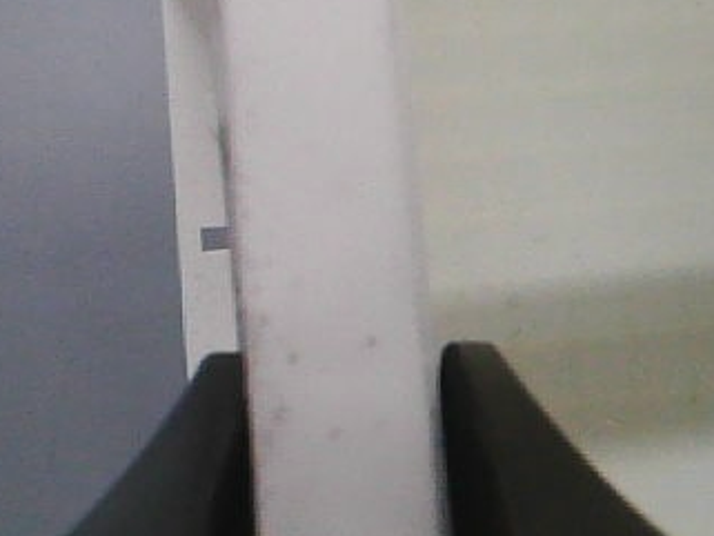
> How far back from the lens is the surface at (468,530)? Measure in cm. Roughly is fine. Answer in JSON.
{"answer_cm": 11}
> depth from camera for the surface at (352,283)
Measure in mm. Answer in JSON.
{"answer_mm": 93}
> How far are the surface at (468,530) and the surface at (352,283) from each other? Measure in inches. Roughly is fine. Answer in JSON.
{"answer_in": 1}
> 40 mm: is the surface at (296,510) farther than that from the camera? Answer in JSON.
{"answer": true}
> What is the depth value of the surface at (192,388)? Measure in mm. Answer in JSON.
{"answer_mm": 108}
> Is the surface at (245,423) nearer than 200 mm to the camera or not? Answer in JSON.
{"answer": true}
